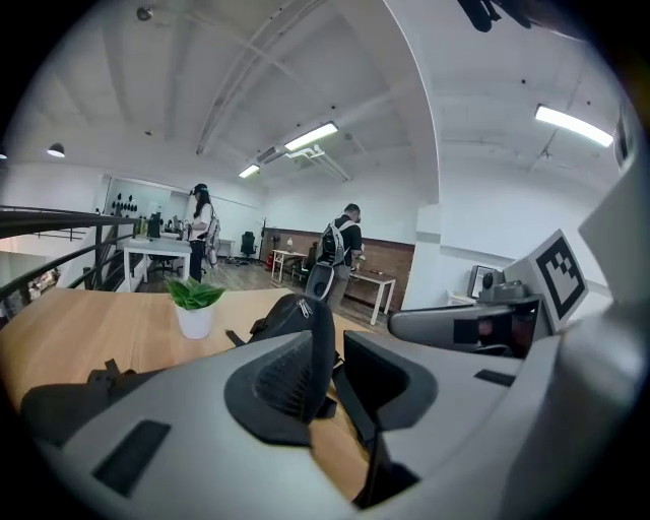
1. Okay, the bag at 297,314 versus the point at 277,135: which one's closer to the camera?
the bag at 297,314
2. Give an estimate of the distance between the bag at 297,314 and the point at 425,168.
1.96 meters
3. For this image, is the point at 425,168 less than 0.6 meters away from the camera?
no
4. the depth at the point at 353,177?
3.31 meters
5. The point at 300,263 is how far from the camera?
4.07 meters
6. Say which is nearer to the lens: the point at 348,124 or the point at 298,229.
the point at 348,124
